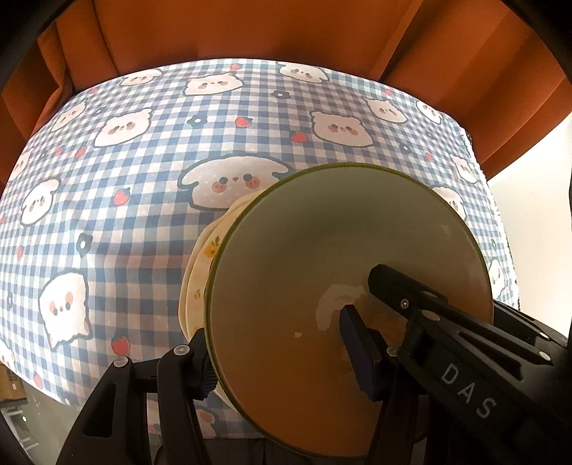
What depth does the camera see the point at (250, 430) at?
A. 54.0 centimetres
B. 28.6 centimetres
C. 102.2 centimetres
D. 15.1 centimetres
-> D
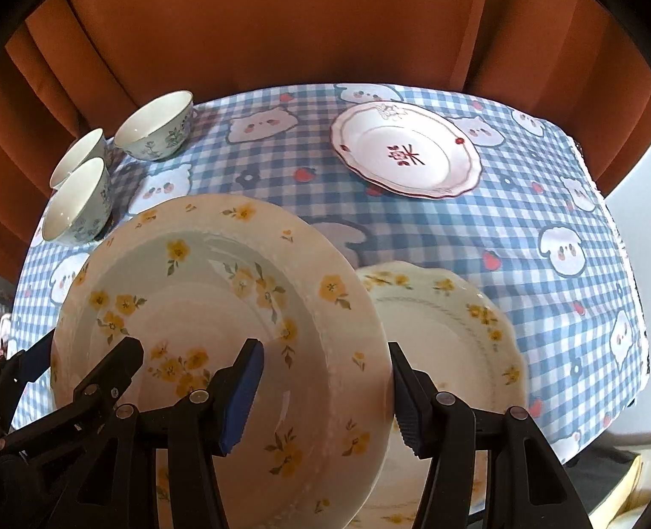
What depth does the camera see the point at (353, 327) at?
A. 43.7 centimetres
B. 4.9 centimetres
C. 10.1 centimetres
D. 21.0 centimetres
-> C
